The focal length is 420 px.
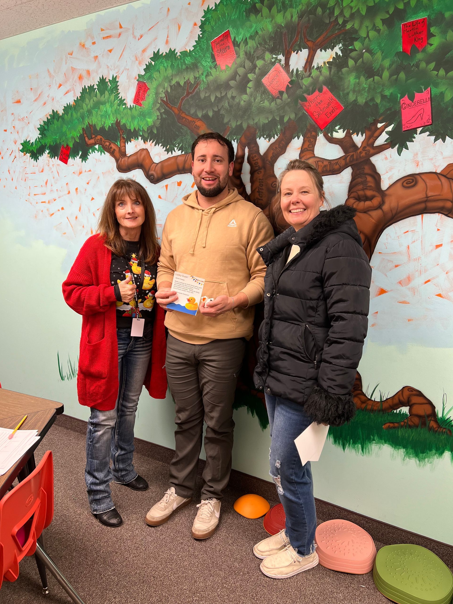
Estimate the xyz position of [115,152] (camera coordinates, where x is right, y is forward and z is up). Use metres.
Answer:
(-0.74, 2.84, 1.00)

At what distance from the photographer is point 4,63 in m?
3.36

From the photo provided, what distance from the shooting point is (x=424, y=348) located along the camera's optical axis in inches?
76.1

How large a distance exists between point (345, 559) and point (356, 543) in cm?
11

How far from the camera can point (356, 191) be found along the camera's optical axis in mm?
2018

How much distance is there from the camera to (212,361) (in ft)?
6.99

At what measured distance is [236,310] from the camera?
2141 millimetres

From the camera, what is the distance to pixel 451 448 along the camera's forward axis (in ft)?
6.27

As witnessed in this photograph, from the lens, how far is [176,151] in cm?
256

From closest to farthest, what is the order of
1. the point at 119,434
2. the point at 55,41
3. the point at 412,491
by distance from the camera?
the point at 412,491 < the point at 119,434 < the point at 55,41

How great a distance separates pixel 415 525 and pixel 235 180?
1.97m

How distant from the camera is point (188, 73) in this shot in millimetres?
2453

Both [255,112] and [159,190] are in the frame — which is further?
[159,190]

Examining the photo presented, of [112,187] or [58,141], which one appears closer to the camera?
[112,187]

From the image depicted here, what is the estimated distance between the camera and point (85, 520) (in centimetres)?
225

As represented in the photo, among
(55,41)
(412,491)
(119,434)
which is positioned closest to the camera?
(412,491)

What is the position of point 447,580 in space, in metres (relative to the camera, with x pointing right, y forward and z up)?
(0.93, 1.79, -1.17)

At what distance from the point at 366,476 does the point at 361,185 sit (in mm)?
1431

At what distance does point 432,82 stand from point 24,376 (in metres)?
3.53

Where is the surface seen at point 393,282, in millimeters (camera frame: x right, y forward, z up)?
(776, 1974, 93)

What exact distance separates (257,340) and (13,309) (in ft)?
7.66

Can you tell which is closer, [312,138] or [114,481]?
[312,138]

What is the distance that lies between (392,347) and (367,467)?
0.63 meters
